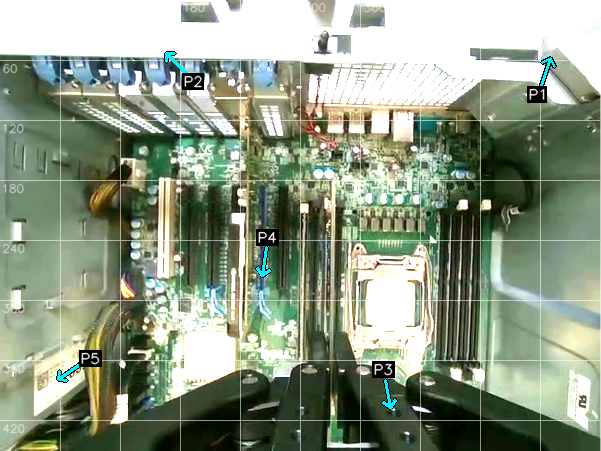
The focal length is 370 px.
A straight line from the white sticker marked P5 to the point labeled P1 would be 35.3 cm long.
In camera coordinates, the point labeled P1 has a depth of 18.9 cm.
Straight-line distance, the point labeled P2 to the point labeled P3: 17.8 cm.
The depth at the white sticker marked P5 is 24.6 cm.
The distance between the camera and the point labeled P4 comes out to 32.7 cm.
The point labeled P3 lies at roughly 8.6 cm from the camera.
